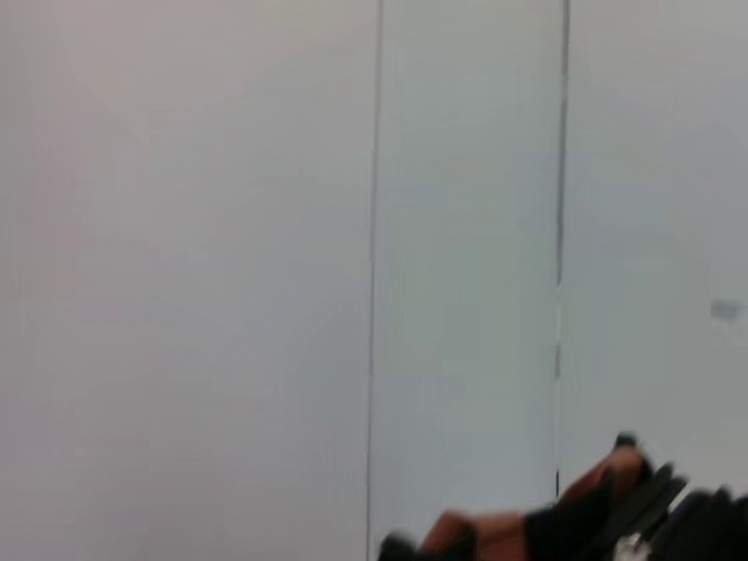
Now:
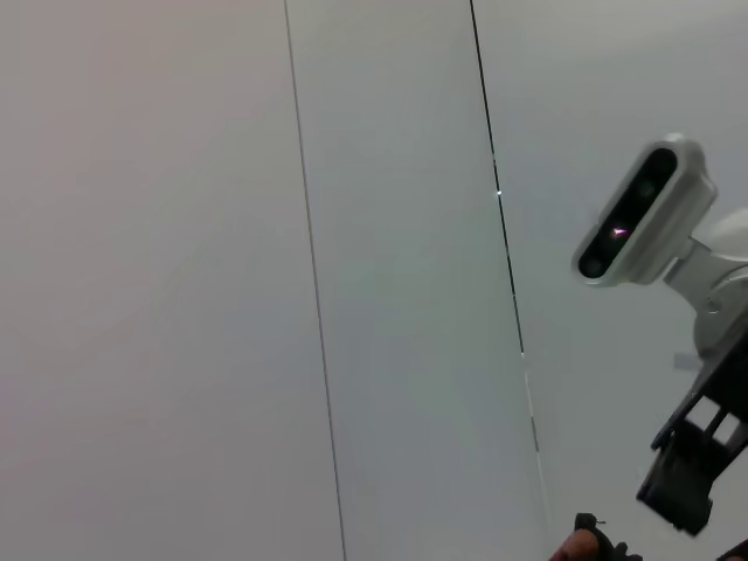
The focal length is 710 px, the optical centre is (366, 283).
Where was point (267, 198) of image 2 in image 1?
[335, 91]
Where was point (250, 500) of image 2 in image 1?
[289, 386]
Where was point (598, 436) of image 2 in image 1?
[621, 374]
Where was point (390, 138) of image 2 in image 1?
[462, 45]
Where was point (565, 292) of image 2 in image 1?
[611, 229]
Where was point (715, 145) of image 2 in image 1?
out of view
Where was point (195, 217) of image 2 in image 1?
[265, 101]
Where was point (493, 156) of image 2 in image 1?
[560, 78]
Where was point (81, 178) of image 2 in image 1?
[160, 43]
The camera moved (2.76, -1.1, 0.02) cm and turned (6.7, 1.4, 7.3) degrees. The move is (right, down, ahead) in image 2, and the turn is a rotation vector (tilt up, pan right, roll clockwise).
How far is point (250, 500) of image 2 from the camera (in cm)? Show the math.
In image 1: (289, 386)
Lens distortion: small
Without the rotation = (289, 386) rotated by (-6.7, -1.4, -7.3) degrees = (289, 483)
Disparity in x = 289 − 250 = 39 px
Pixels from centre = 289 − 366 = -77 px
Depth = (focal length × move right − pixels from centre × move ahead) ÷ disparity = (710 × 2.76 − (-77) × 0.02) ÷ 39 = (1959.6 − (-1.54)) ÷ 39 = 1961.14 ÷ 39 = 50.3 cm
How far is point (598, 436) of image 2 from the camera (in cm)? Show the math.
In image 1: (621, 374)
Lens distortion: small
Without the rotation = (621, 374) rotated by (-6.7, -1.4, -7.3) degrees = (621, 426)
Disparity in x = 621 − 598 = 23 px
Pixels from centre = 621 − 366 = 255 px
Depth = (focal length × move right − pixels from centre × move ahead) ÷ disparity = (710 × 2.76 − 255 × 0.02) ÷ 23 = (1959.6 − 5.1) ÷ 23 = 1954.5 ÷ 23 = 85.0 cm
